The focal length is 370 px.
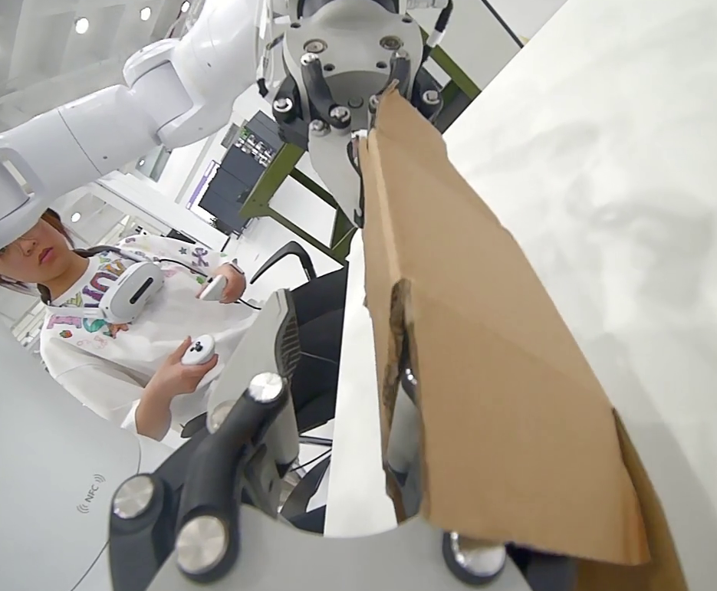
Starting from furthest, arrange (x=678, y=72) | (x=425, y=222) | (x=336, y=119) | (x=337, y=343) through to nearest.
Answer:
(x=337, y=343)
(x=678, y=72)
(x=336, y=119)
(x=425, y=222)

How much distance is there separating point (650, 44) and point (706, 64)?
7.0 centimetres

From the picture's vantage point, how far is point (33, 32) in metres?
3.943

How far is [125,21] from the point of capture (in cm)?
499.2

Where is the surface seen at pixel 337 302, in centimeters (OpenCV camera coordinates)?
(-4.8, 1.2, 79.5)

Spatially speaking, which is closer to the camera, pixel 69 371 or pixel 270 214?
pixel 69 371

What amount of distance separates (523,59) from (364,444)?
0.519m

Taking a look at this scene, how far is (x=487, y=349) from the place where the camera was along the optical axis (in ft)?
0.301

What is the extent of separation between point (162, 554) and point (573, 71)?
0.487 meters

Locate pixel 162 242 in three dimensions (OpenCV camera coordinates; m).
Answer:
(-0.489, -0.134, 0.902)

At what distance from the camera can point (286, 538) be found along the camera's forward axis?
0.202 ft

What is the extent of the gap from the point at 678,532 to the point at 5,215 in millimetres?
653

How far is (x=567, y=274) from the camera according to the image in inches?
10.62

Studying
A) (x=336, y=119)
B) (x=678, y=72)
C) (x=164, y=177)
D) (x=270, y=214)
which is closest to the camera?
(x=336, y=119)

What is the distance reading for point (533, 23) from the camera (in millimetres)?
1508

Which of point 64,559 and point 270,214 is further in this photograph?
point 270,214

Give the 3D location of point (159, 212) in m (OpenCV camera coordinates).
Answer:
(-2.664, -1.115, 4.806)

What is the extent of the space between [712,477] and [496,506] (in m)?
0.166

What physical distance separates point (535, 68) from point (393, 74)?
1.198ft

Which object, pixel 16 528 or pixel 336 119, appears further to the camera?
pixel 16 528

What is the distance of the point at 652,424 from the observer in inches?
7.15

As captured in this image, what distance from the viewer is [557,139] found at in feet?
1.112

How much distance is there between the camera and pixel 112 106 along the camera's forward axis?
38.6 cm
